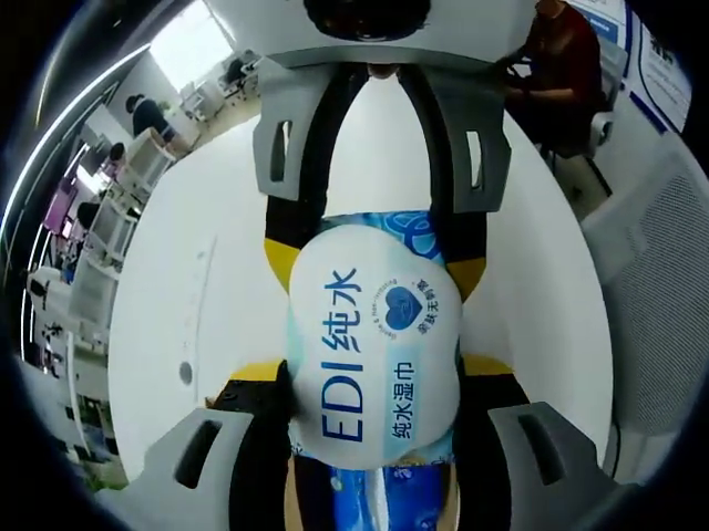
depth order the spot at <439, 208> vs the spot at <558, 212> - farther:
The spot at <558, 212>.
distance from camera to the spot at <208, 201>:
423 millimetres.
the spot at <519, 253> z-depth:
224 millimetres.
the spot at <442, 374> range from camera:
77 millimetres.
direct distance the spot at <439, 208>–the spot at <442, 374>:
65 millimetres.
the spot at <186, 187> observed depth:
503 millimetres.
